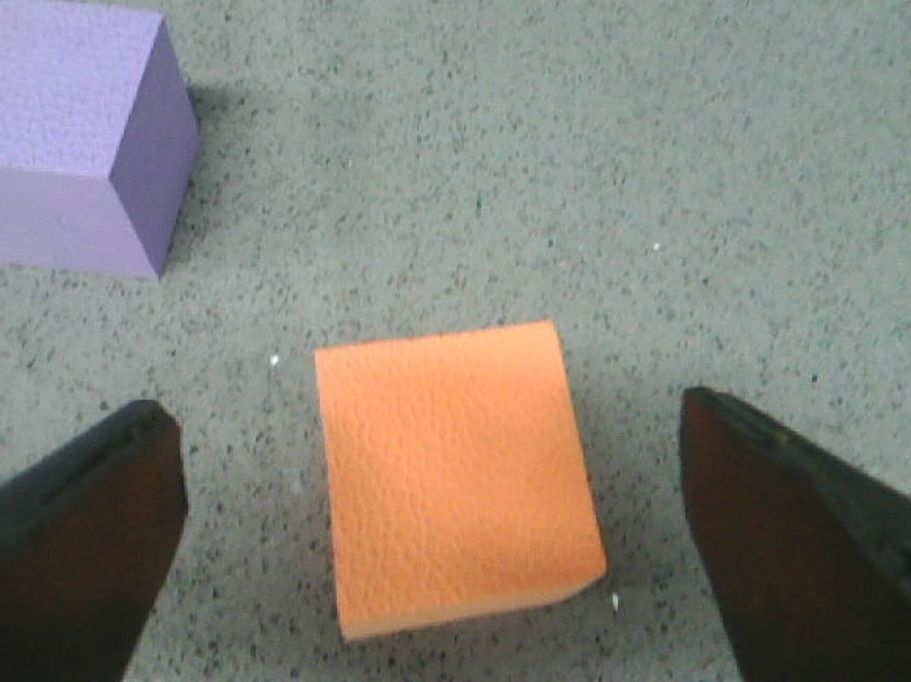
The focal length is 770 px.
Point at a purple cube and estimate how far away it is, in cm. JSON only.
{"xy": [61, 132], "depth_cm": 20.6}
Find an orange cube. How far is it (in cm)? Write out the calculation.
Location: (460, 489)
Endpoints: (440, 336), (476, 615)
Apparent span = √((476 − 440)² + (615 − 336)²) = 281 px
Actual span ≈ 6.1 cm
Depth = focal length × actual span ÷ apparent span = 770 × 6.1 ÷ 281 = 16.7 cm
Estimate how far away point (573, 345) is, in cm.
25.2
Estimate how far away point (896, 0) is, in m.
0.339
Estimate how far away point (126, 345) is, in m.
0.242
